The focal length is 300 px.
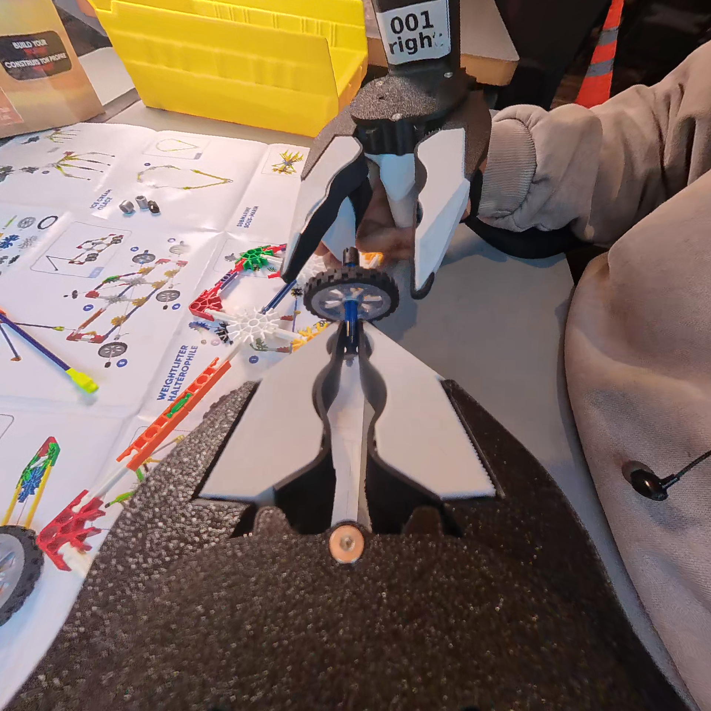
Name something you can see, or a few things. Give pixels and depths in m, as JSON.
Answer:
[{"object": "short blue rod", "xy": [349, 322], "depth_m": 0.140}]

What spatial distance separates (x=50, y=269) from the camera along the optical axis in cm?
24.7

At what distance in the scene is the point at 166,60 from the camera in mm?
368

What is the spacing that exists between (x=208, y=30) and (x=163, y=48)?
0.070 metres

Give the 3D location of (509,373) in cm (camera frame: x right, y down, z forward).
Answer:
(11.8, 1.4, 22.8)

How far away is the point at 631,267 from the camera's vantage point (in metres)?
0.205

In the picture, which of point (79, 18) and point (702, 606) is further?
point (79, 18)

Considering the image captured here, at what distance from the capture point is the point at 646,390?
173 millimetres

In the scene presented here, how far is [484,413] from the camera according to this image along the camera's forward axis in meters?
0.085

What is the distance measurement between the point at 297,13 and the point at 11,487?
2.168ft

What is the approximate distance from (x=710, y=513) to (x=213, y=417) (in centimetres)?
21.8

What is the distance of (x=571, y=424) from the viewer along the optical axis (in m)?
0.209

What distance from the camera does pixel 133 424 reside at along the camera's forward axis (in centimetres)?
18.6

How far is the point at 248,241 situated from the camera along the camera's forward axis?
28.6 centimetres

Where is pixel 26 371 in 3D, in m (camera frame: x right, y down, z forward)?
(-0.218, 0.011, 0.198)

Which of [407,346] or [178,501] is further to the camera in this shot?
[407,346]

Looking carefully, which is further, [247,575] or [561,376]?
[561,376]

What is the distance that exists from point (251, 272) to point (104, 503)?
0.191m
